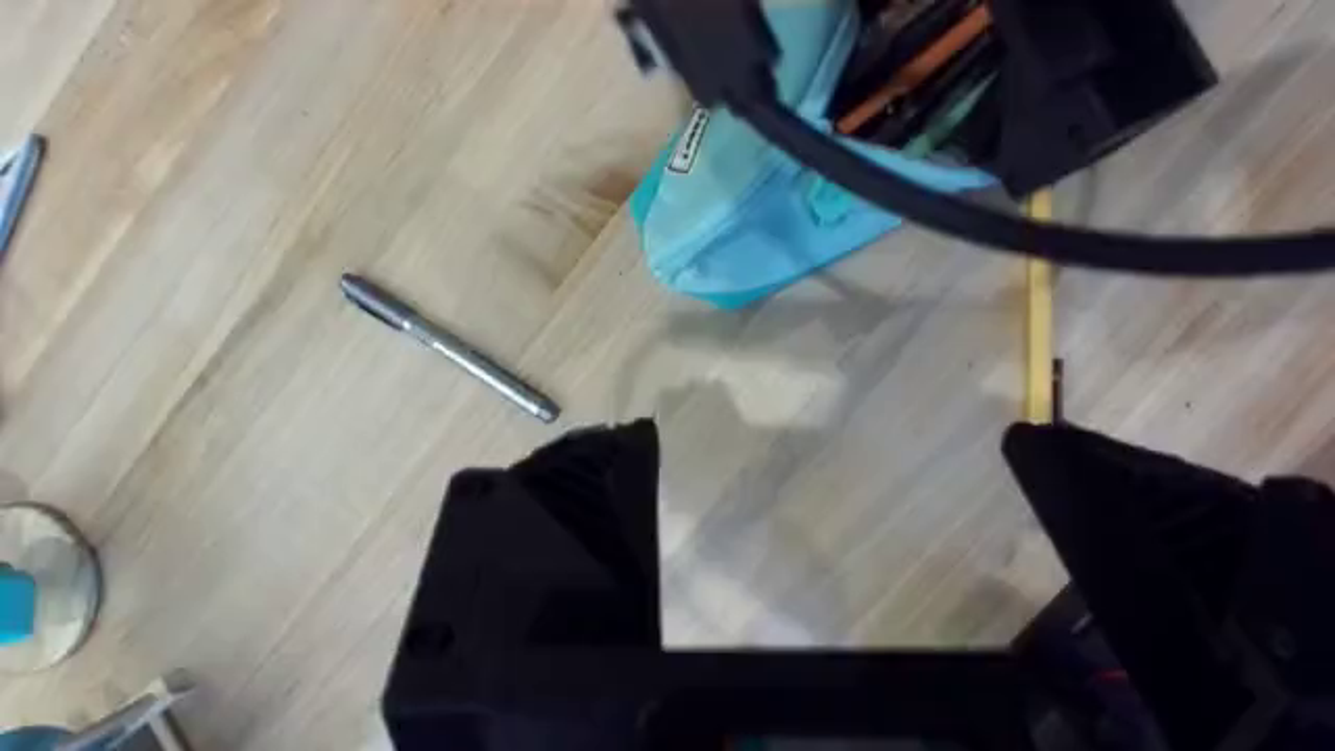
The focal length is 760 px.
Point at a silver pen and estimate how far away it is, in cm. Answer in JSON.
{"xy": [363, 293], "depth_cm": 41.6}
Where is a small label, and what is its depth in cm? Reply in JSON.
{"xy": [689, 147], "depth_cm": 34.2}
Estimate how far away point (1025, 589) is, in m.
0.367
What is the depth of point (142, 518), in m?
0.453
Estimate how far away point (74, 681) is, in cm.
46.5
